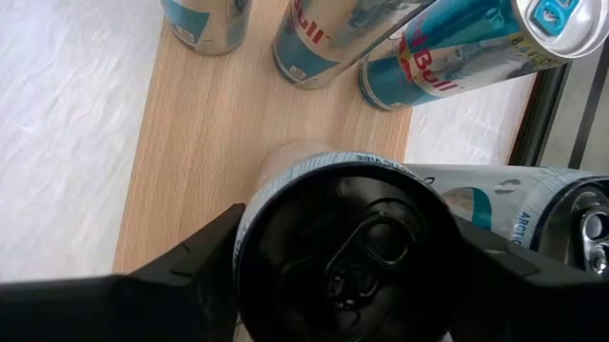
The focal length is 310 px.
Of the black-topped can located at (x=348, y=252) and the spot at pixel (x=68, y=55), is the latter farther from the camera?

Yes

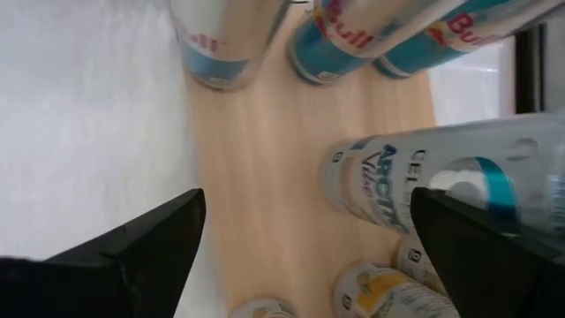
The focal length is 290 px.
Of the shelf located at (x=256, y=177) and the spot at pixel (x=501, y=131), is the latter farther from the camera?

No

